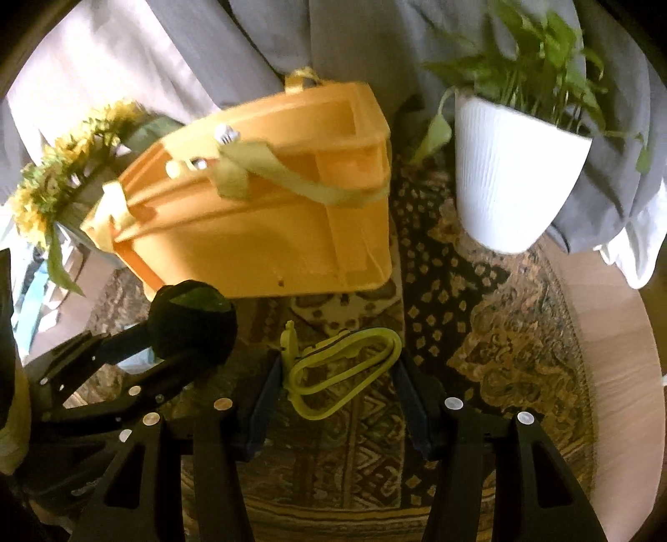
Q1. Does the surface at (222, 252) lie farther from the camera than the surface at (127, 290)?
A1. no

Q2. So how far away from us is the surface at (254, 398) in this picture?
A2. 8.0 centimetres

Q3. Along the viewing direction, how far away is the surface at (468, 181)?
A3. 20.7 centimetres

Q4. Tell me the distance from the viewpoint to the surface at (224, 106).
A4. 33.3 centimetres

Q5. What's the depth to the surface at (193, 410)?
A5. 18.7 centimetres

